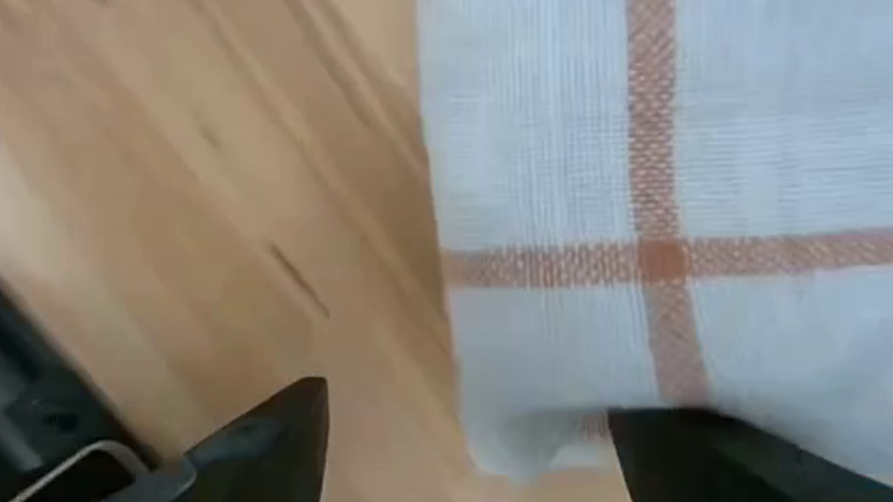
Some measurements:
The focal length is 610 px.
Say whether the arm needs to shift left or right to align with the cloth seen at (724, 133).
right
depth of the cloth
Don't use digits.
eight centimetres
